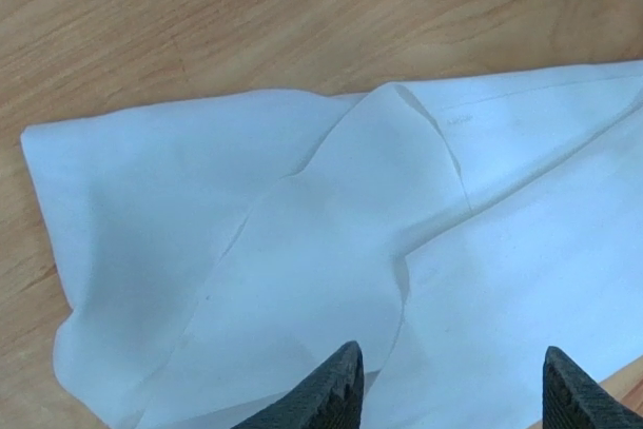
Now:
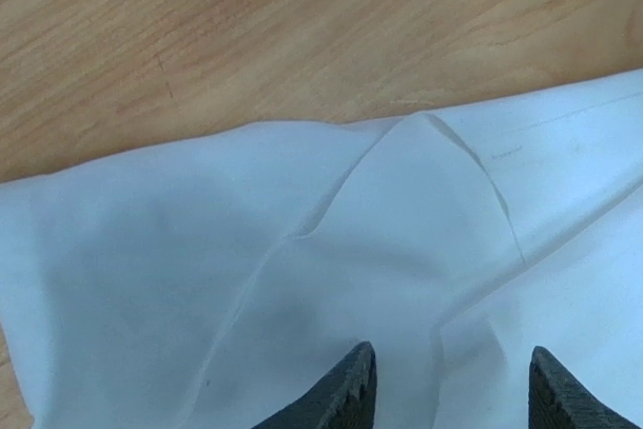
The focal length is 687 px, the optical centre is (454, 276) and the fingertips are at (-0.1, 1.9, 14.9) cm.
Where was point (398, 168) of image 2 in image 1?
[370, 128]
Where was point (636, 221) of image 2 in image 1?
[566, 185]
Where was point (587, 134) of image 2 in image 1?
[525, 112]
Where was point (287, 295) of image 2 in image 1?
[278, 225]
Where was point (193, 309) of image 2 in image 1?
[202, 231]
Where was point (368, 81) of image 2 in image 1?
[342, 67]
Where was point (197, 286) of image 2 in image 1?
[206, 212]
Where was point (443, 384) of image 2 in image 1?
[405, 307]
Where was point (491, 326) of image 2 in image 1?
[446, 260]
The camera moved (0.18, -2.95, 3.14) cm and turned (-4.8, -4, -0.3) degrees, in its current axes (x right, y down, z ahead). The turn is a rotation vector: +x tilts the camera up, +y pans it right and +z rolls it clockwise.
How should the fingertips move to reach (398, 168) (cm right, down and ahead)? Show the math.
Match in image 1: (370, 128)
Lens distortion: small
With the camera's turn undone = (370, 128) rotated by (4.8, 4, 0.3) degrees = (418, 67)
Shift in y = 67 - 168 = -101 px
Pixels from centre = 67 - 276 = -209 px
Depth = (focal length * move down - pixels from centre * move ahead) / shift = (687 * (-2.95) - (-209) * 3.14) / (-101) = (-2026.65 - (-656.26)) / (-101) = -1370.39 / (-101) = 13.6 cm
Right of the camera = (x - centre x) * depth / focal length = (398 - 454) * 13.6 / 687 = -1.1 cm
Down from the camera = (y - centre y) * depth / focal length = (168 - 276) * 13.6 / 687 = -2.1 cm
Offset = (right, down, depth) - fingertips = (-1.1, -2.1, 13.6) - (-0.1, 1.9, 14.9) = (-1.0, -4.0, -1.3) cm
Is that point where the fingertips would close? no
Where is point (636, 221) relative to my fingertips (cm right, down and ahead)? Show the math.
Match in image 1: (566, 185)
Lens distortion: small
With the camera's turn undone = (566, 185) rotated by (4.8, 4, 0.3) degrees = (619, 125)
Shift in y = 125 - 221 = -96 px
Pixels from centre = 125 - 276 = -151 px
Depth = (focal length * move down - pixels from centre * move ahead) / shift = (687 * (-2.95) - (-151) * 3.14) / (-96) = (-2026.65 - (-474.14)) / (-96) = -1552.51 / (-96) = 16.2 cm
Right of the camera = (x - centre x) * depth / focal length = (636 - 454) * 16.2 / 687 = 4.3 cm
Down from the camera = (y - centre y) * depth / focal length = (221 - 276) * 16.2 / 687 = -1.3 cm
Offset = (right, down, depth) - fingertips = (4.3, -1.3, 16.2) - (-0.1, 1.9, 14.9) = (4.4, -3.2, 1.3) cm
Is that point where the fingertips would close? no
